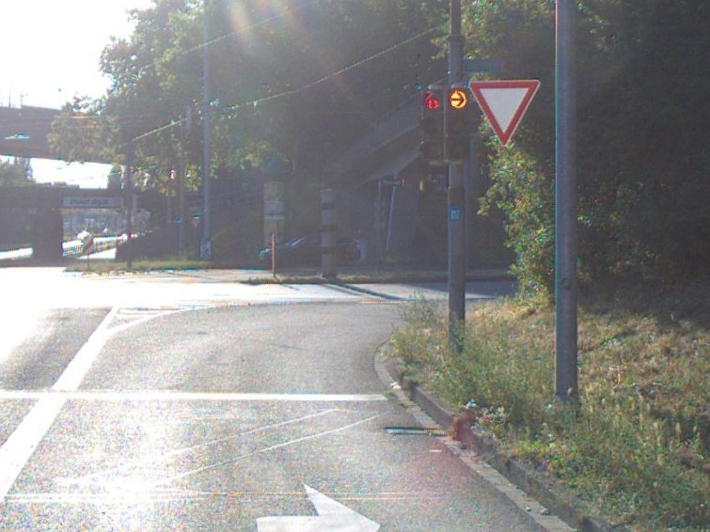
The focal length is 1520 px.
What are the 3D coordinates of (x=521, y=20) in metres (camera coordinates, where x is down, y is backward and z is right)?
(-3.51, -22.76, 2.49)

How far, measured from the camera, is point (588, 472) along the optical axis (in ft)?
29.6

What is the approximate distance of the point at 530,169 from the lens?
2167cm

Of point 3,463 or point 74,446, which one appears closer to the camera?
point 3,463

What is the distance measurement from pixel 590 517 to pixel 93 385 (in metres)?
8.24

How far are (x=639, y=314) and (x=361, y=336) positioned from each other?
6.56 metres

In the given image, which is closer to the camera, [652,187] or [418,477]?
[418,477]

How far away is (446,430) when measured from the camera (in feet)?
41.7

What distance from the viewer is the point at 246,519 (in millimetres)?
8360

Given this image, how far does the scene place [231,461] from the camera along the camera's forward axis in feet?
33.9

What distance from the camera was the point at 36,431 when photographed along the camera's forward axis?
470 inches

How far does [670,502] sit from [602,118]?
38.7 ft

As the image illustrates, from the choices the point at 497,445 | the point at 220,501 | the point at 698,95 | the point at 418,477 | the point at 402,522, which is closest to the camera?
the point at 402,522

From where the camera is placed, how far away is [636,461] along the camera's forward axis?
8.85 metres

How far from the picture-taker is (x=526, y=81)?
17827 millimetres

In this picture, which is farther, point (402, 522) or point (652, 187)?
point (652, 187)

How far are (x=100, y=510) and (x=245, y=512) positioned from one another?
832mm

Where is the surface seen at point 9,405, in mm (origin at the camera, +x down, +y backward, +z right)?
(1211, -13748, -3132)

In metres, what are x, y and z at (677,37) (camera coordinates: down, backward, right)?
(-2.61, -18.18, 3.85)

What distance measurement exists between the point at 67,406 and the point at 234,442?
2.72 meters

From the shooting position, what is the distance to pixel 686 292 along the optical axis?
17.5m

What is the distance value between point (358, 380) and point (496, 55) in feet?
21.5

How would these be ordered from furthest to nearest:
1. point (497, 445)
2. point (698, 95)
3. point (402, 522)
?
1. point (698, 95)
2. point (497, 445)
3. point (402, 522)
